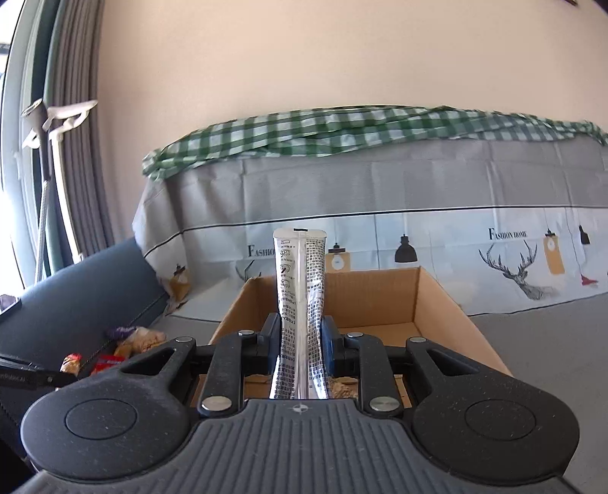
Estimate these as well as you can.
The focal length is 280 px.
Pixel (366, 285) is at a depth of 429 mm.
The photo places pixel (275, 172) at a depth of 670 mm.
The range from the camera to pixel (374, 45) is 672 mm.
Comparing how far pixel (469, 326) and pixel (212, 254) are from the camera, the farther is pixel (212, 254).
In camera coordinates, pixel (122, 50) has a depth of 740 mm.
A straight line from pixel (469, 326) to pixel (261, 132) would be 613 mm long.
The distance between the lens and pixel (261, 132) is 648 mm.
